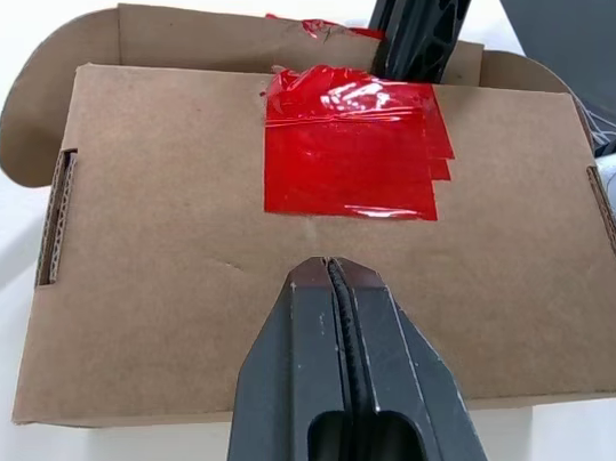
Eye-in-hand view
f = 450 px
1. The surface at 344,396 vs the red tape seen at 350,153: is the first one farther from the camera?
No.
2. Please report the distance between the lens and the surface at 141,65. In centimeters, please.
Around 14.6 centimeters.
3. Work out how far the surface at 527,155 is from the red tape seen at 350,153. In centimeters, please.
Around 5.4 centimeters.
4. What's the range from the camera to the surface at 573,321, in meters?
Around 0.112 meters.
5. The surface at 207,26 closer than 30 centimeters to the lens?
Yes.
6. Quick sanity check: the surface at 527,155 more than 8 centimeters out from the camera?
Yes.
